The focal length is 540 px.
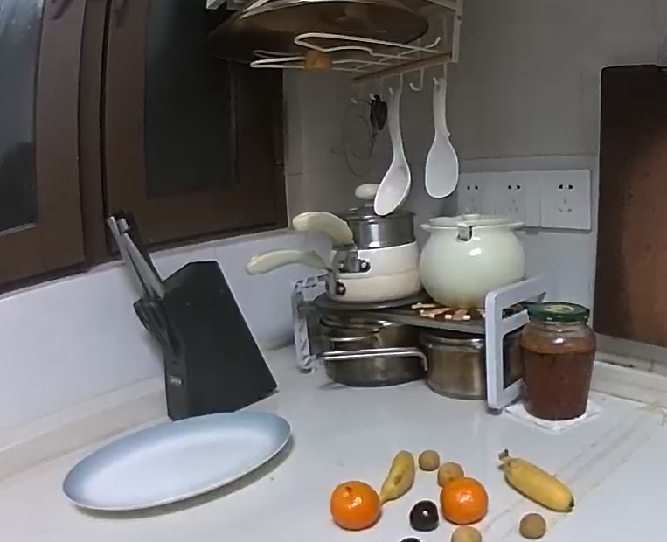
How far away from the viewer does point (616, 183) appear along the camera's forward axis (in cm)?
65.6

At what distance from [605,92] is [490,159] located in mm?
235

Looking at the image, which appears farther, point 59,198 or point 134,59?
point 134,59

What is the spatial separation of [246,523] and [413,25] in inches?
26.44

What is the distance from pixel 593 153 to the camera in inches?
27.66

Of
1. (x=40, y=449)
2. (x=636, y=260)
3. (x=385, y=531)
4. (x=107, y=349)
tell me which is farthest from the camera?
(x=107, y=349)

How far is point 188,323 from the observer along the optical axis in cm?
76.2

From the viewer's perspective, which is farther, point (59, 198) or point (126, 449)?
point (59, 198)

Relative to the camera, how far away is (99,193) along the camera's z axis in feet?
2.76

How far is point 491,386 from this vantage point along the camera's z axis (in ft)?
2.19

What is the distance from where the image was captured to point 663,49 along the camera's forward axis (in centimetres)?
59.3

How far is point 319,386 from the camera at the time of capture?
88.5 centimetres

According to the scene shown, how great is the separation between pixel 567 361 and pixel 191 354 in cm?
52.1

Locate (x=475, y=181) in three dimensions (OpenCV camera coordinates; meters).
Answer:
(0.230, -0.156, 0.881)

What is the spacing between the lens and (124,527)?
514 mm

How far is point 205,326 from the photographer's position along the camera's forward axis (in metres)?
0.78

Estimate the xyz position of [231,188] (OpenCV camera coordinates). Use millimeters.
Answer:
(-194, -158, 992)

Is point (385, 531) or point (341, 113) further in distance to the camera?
point (341, 113)

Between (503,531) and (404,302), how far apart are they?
0.44 metres

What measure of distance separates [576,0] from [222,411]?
0.82 m

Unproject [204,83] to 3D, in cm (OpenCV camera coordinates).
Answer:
(-25.0, -35.0, 94.1)

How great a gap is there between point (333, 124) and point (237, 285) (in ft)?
1.14

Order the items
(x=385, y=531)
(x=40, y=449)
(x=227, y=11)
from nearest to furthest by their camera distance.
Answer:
(x=385, y=531) → (x=40, y=449) → (x=227, y=11)
